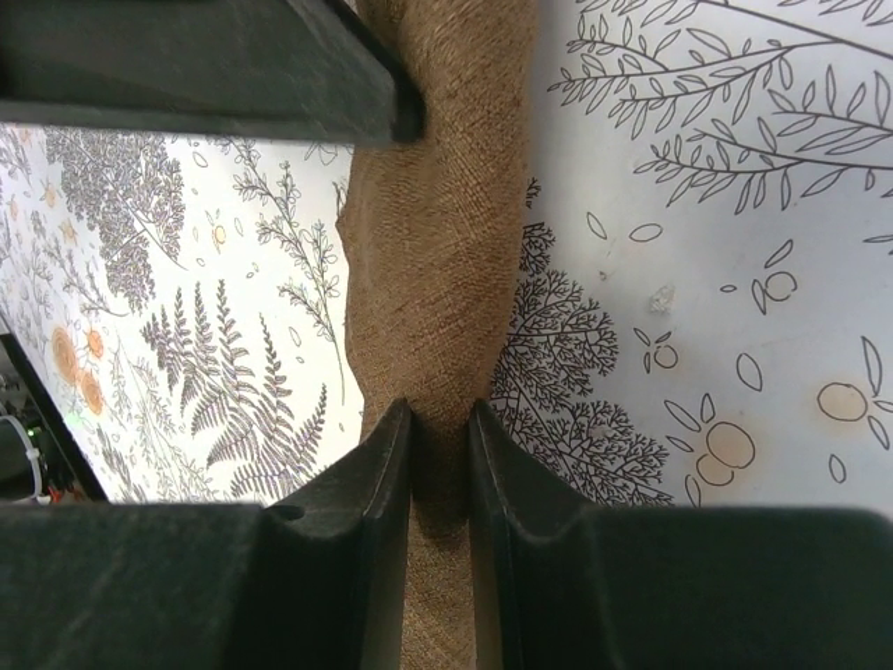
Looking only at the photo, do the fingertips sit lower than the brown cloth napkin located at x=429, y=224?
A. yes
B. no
A

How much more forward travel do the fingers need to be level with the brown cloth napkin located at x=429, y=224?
1.3 cm.

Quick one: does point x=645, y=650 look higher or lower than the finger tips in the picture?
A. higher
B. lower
B

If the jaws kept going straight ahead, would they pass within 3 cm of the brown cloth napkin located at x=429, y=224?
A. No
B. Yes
A

